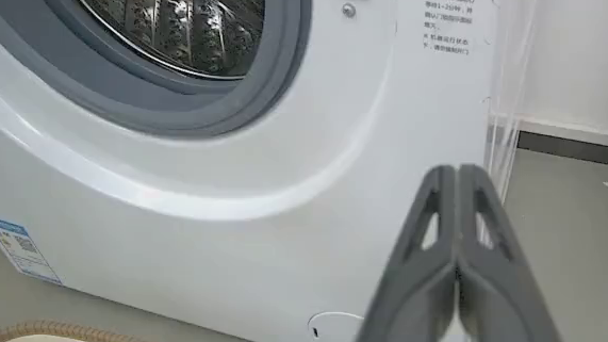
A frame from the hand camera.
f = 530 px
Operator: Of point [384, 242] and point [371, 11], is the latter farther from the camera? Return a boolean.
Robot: false
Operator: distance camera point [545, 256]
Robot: 725 mm
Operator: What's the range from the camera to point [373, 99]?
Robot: 383 mm
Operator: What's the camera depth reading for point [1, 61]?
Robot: 564 mm
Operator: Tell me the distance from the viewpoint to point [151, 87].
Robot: 564 mm
